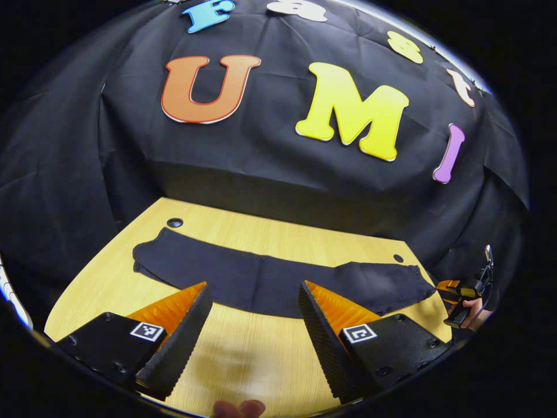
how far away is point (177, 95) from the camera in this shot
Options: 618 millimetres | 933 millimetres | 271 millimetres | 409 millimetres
409 millimetres
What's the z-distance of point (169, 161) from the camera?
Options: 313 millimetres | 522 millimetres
522 millimetres
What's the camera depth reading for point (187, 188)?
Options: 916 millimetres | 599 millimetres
599 millimetres
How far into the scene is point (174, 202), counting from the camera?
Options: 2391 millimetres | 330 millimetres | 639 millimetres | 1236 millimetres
639 millimetres
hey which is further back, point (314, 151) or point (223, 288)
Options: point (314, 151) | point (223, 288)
point (314, 151)
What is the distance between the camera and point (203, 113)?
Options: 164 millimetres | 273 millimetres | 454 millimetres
454 millimetres
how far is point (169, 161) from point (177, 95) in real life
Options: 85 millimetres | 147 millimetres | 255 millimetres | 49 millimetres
255 millimetres
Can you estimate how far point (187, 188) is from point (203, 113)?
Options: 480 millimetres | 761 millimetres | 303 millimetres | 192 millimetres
303 millimetres
